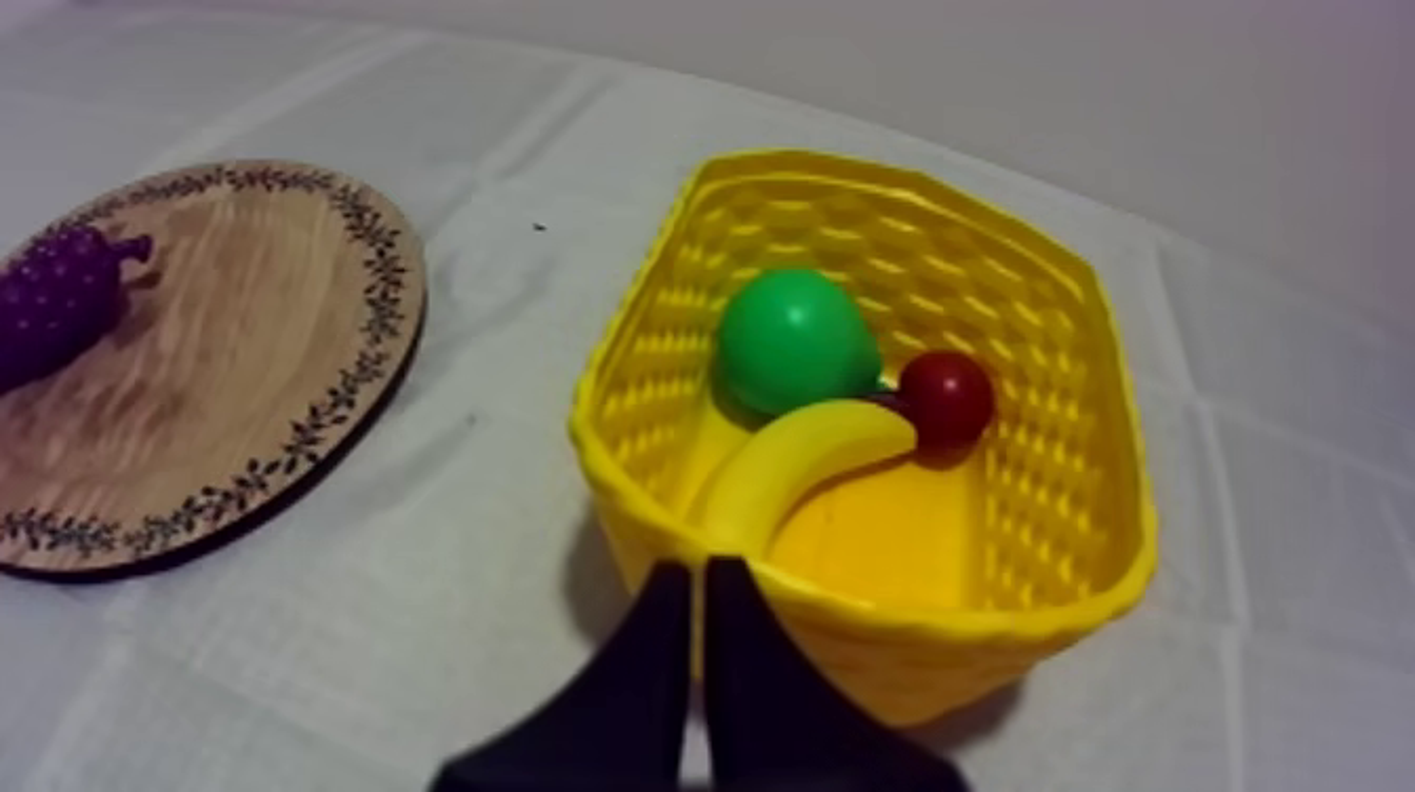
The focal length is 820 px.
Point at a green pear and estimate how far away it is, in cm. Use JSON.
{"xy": [792, 340], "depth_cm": 34.3}
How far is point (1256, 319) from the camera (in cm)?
54.9
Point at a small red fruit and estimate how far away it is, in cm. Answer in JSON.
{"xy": [948, 397], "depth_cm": 35.7}
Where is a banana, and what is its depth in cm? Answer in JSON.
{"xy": [805, 468], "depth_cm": 32.5}
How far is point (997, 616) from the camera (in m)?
0.198
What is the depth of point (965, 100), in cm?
60.9
